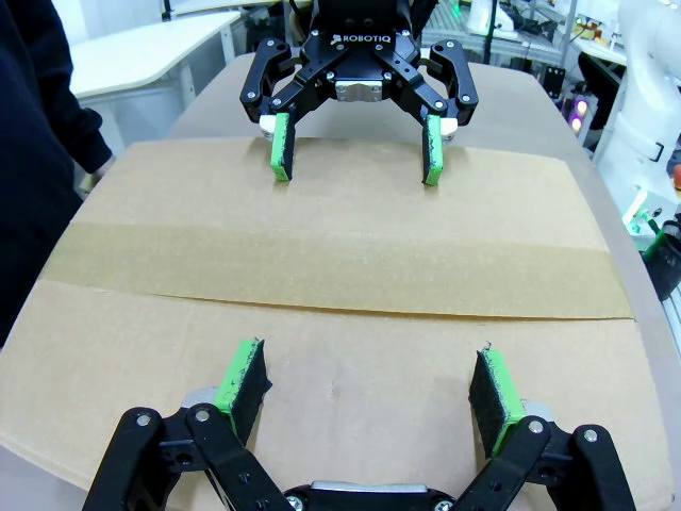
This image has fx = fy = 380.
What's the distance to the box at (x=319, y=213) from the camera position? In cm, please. 19.2 cm
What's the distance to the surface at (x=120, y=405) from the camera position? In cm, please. 12.7 cm
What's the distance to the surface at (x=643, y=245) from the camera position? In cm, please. 56.8 cm
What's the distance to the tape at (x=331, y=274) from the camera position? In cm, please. 16.9 cm
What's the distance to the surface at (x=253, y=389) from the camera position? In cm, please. 12.3 cm
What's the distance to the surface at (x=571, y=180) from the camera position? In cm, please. 21.7 cm
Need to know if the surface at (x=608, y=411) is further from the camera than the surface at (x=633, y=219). no
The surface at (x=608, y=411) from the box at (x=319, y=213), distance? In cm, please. 16.3 cm
